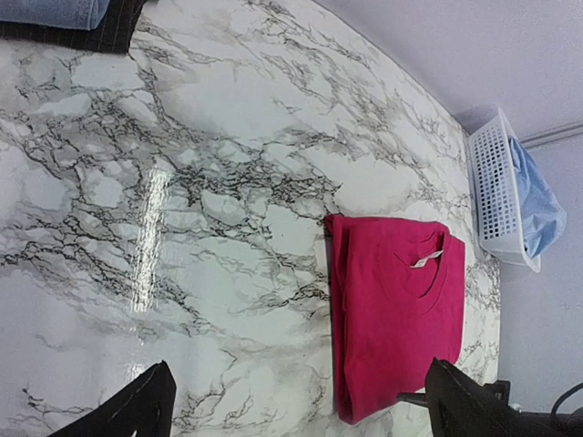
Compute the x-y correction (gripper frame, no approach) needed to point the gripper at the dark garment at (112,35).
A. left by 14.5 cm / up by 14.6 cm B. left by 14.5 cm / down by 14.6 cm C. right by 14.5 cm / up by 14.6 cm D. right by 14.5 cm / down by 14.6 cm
A
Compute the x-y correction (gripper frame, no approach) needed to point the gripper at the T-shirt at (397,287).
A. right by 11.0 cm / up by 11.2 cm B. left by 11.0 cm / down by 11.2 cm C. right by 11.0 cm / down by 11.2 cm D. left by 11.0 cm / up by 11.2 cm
C
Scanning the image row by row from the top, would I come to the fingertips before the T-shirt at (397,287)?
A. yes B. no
B
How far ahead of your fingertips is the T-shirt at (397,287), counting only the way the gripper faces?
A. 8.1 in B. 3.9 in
A
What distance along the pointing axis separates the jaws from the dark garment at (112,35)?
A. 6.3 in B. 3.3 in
A
